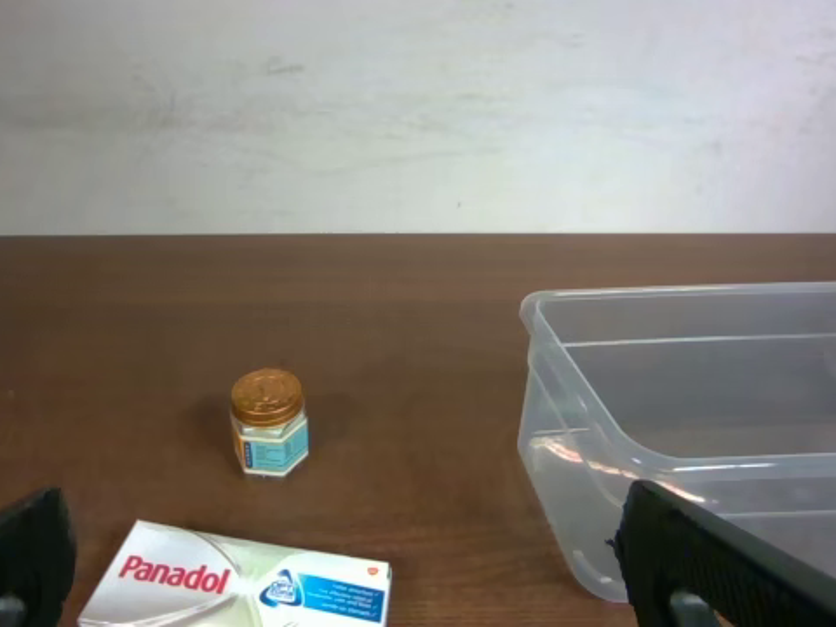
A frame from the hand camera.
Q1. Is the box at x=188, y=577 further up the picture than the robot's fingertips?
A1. no

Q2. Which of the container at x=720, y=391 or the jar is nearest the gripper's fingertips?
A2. the jar

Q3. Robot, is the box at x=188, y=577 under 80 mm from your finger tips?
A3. no

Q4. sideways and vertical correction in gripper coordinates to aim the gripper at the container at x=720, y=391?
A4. right 231 mm / down 125 mm

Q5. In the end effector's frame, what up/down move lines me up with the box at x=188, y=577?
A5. down 132 mm

